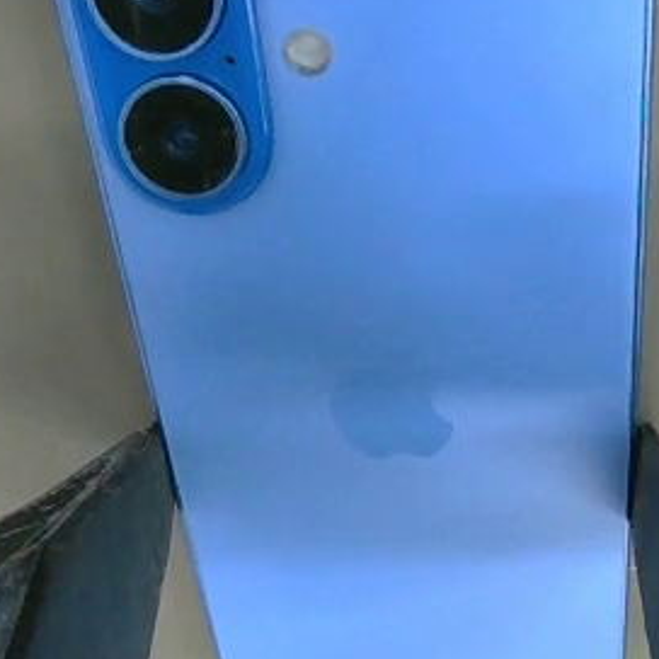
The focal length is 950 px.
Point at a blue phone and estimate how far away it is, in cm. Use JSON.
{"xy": [364, 61], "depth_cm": 11.5}
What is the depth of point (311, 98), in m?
0.117
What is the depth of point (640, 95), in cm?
11.7
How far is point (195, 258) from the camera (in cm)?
12.7
